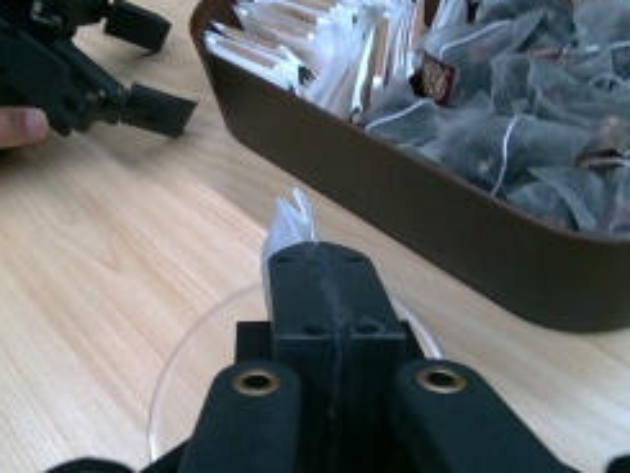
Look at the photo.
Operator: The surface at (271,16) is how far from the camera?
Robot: About 0.30m
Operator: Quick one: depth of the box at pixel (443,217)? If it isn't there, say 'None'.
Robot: About 0.22m
